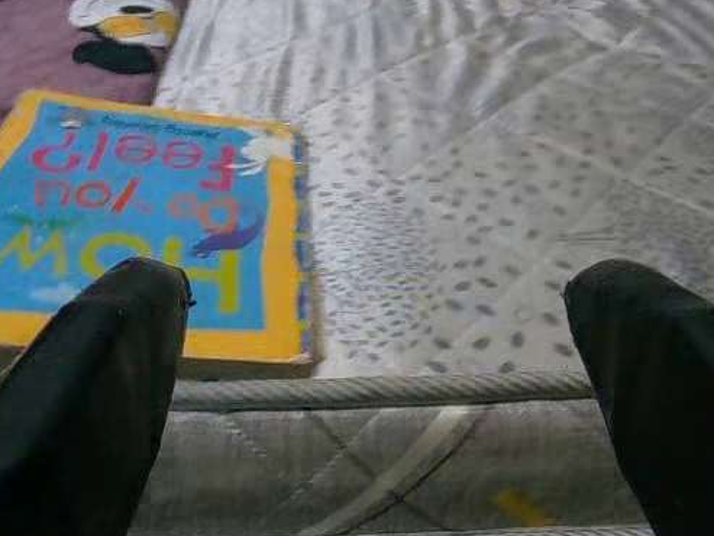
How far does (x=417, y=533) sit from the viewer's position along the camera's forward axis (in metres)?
0.255

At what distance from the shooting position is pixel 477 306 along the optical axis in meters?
0.278

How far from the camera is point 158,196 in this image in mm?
302

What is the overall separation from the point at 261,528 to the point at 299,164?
19.7cm

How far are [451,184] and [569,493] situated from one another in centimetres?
17.3

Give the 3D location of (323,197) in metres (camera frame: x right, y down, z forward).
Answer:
(-0.019, -0.040, 0.336)

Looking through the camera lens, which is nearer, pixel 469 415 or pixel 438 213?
pixel 469 415

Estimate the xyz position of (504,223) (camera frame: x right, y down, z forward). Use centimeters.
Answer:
(7.9, -2.4, 32.0)

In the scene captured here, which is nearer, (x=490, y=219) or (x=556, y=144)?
(x=490, y=219)

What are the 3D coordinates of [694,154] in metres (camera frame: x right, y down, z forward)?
(0.212, -0.072, 0.377)

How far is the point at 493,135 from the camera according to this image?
38.5 centimetres

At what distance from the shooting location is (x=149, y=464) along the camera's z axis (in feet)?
0.276

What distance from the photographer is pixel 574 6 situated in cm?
56.2

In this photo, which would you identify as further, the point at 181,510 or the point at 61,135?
the point at 61,135

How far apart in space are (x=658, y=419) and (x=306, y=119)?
0.347m

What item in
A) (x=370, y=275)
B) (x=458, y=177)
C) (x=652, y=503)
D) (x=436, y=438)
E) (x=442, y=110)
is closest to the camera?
(x=652, y=503)

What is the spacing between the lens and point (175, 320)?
0.094 meters

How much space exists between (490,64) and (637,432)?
1.394ft

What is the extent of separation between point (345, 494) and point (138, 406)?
18.4 cm

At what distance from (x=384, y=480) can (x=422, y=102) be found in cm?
26.8

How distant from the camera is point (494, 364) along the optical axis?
10.07 inches

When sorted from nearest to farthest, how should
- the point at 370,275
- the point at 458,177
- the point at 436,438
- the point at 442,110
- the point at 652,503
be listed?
the point at 652,503 → the point at 436,438 → the point at 370,275 → the point at 458,177 → the point at 442,110

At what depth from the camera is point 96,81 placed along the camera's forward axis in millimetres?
388
